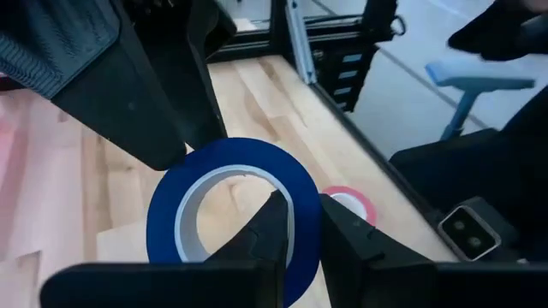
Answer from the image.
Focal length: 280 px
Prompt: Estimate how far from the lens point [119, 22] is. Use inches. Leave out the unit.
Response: 3.0

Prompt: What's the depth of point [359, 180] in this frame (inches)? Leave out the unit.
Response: 13.0

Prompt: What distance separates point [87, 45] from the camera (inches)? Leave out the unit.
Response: 2.8

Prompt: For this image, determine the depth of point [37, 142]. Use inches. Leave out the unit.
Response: 12.9

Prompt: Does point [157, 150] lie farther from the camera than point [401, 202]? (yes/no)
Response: no

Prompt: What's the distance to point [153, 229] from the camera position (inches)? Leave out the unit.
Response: 3.6

